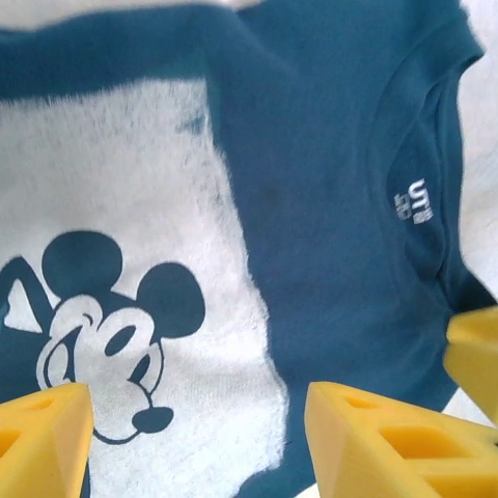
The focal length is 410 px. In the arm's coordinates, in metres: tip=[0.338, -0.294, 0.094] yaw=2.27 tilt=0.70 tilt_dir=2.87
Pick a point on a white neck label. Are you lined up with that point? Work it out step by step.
White neck label: at (416, 202)
Where the gripper would land, going straight down: (96, 338)
Offset right in the picture ~ 0.179 m
Offset up in the picture ~ 0.050 m
Picture right, in the arm's axes = (cos(yaw), sin(yaw)) = (cos(2.27), sin(2.27)) = (-0.644, 0.765)
Picture up, in the arm's axes = (-sin(yaw), cos(yaw)) = (-0.765, -0.644)
Move = offset right * picture right + offset up * picture up = 0.179 * (-0.644, 0.765) + 0.050 * (-0.765, -0.644) = (-0.154, 0.105) m
Goal = tip + move = (0.338, -0.294) + (-0.154, 0.105) = (0.184, -0.189) m
Length of the move = sqrt((-0.154)**2 + 0.105**2) = 0.186 m
Lined up (within 0.02 m)? 0.186 >= 0.02, so no
